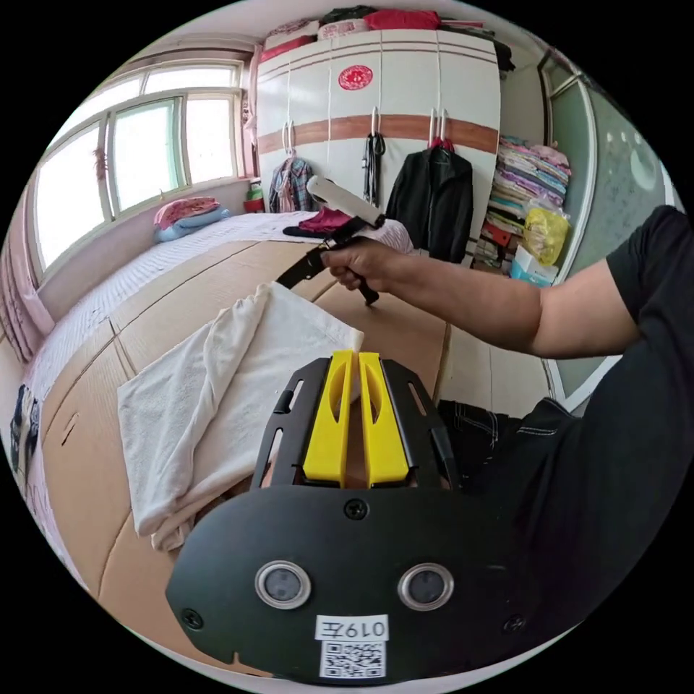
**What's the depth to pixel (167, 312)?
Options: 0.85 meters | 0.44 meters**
0.44 meters

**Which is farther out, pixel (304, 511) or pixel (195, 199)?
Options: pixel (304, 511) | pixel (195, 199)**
pixel (195, 199)

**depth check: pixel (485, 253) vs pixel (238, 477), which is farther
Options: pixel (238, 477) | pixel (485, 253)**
pixel (485, 253)

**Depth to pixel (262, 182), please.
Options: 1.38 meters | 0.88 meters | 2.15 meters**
2.15 meters

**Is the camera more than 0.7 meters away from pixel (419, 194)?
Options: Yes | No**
Yes

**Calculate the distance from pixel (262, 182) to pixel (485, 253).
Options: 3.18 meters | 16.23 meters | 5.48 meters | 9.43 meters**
3.18 meters

